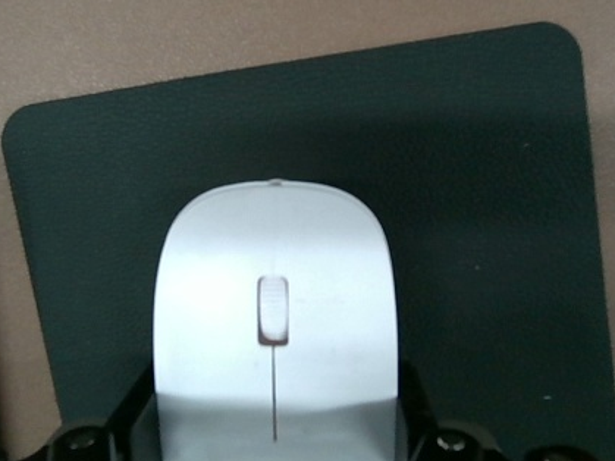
Is pixel (557,366) or the mouse at (278,350) the nearer one? Use a full sentence. -> Between pixel (557,366) and the mouse at (278,350), the one closer to the camera is the mouse at (278,350).
How far do you reckon pixel (557,366) is from pixel (376,87)? Tell me briefly. -> distance from pixel (557,366) to pixel (376,87) is roughly 96 millimeters
Quick check: how far is pixel (175,284) from the mouse at (278,350)? Use a full sentence. -> The straight-line distance between pixel (175,284) and the mouse at (278,350) is 27 millimeters.
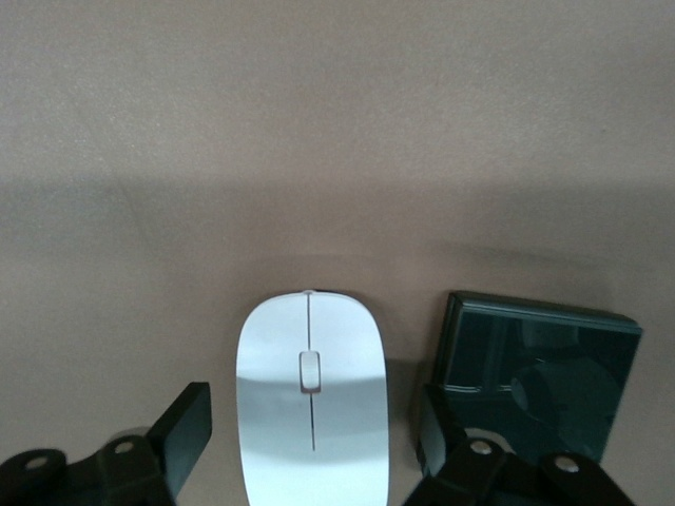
How far do you reckon the glossy black phone at (540,371) is from pixel (555,19)? Use a full sentence. -> distance from the glossy black phone at (540,371) to pixel (555,19) is roughly 130 millimeters
Quick check: how far is the white mouse at (308,395) from pixel (11,374)? Use a full sentence. -> The straight-line distance between the white mouse at (308,395) and pixel (11,374) is 127 millimeters.
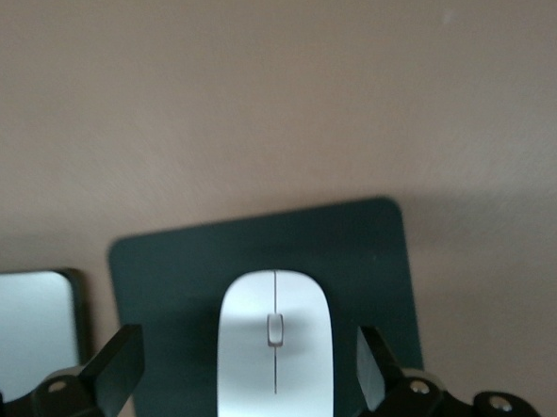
How far do you reckon pixel (290,350) is from the mouse at (275,348)? Use a full sentence. -> distance from pixel (290,350) to the mouse at (275,348) is roughly 8 millimeters
Quick check: how far is pixel (331,305) from pixel (83,32)? Tell me briefly. -> The straight-line distance between pixel (331,305) and pixel (83,32) is 200 millimeters.
